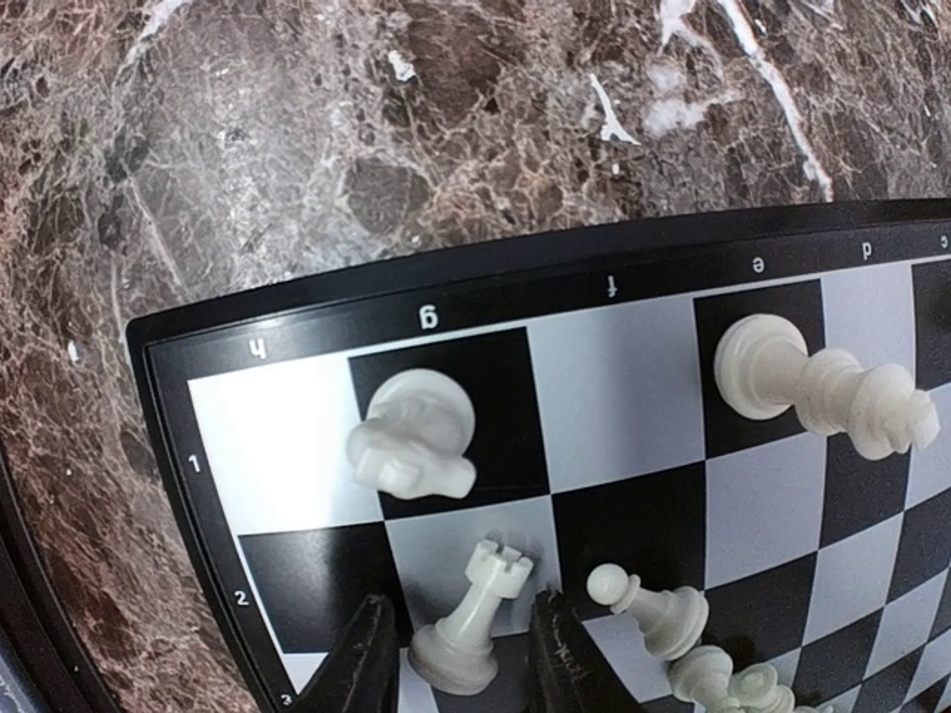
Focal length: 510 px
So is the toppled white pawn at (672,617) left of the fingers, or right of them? The lateral correction needed for the toppled white pawn at (672,617) is to the right.
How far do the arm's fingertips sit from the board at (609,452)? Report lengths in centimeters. The distance from the fingertips to the board at (609,452) is 4.4 cm.
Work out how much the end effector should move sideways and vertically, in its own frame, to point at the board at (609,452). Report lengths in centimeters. To center the board at (609,452) on the tool axis, the gripper moves 2.7 cm right and 3.3 cm up.
